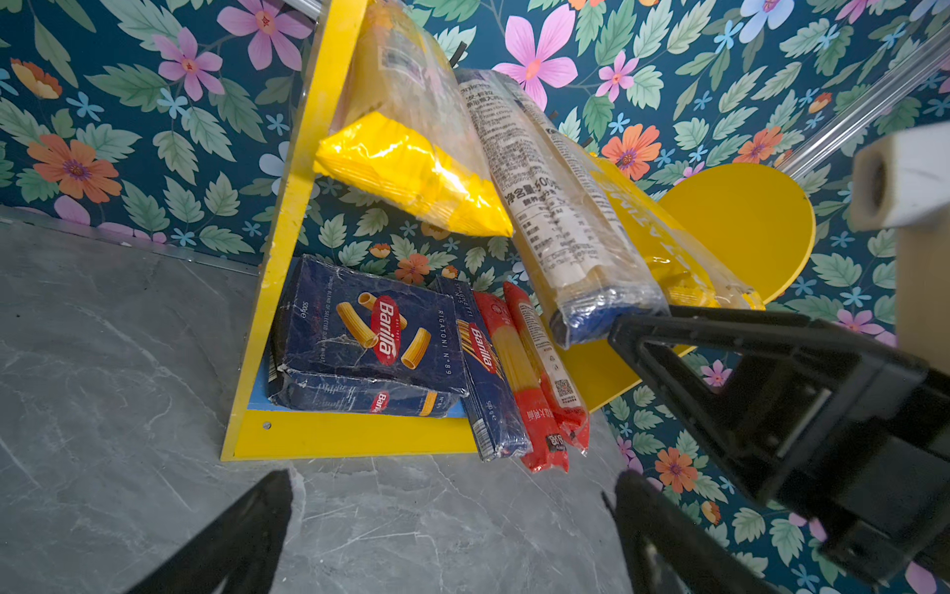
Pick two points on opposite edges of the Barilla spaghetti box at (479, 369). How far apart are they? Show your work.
True size ~ 26.2 cm
Edges: (450, 279), (508, 457)
Apparent size = sqrt((508 - 450)**2 + (457 - 279)**2) = 187 px
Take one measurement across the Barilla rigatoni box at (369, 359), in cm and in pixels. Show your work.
True size ~ 15.1 cm
Edges: (367, 413), (374, 276)
Apparent size = sqrt((374 - 367)**2 + (413 - 276)**2) = 137 px
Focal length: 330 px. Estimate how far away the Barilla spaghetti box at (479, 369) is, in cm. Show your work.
Depth = focal length * true size / apparent size = 330 * 26.2 / 187 = 46.2 cm
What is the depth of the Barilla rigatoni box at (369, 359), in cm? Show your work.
Depth = focal length * true size / apparent size = 330 * 15.1 / 137 = 36.4 cm
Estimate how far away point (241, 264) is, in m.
0.580
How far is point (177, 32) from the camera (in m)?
0.369
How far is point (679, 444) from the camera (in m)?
0.768
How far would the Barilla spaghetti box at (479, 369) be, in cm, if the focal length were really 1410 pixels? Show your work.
Depth = focal length * true size / apparent size = 1410 * 26.2 / 187 = 197.6 cm
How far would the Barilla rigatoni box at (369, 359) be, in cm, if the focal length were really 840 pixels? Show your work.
Depth = focal length * true size / apparent size = 840 * 15.1 / 137 = 92.6 cm
